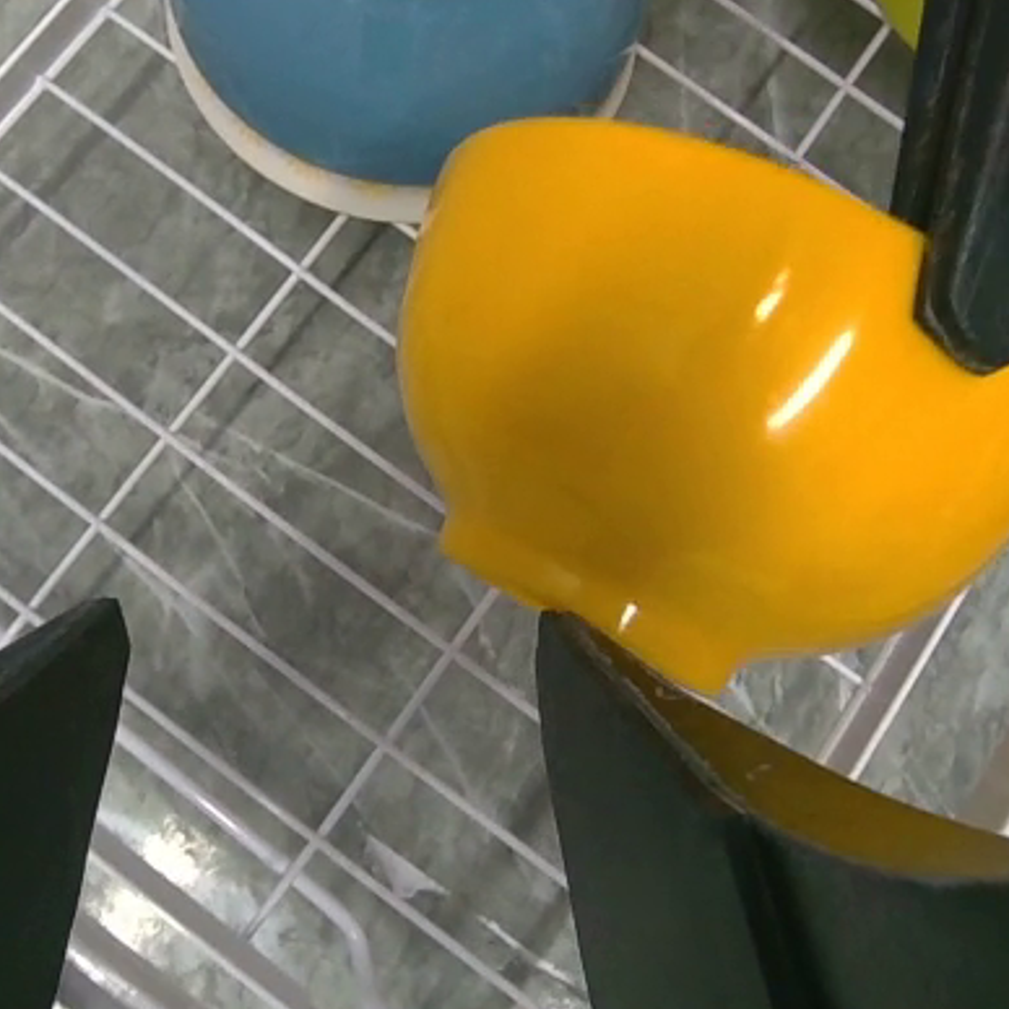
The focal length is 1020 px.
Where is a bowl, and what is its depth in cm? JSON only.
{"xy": [698, 438], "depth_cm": 13.0}
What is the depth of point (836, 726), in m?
0.284
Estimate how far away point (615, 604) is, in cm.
14.9
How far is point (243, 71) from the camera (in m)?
0.222
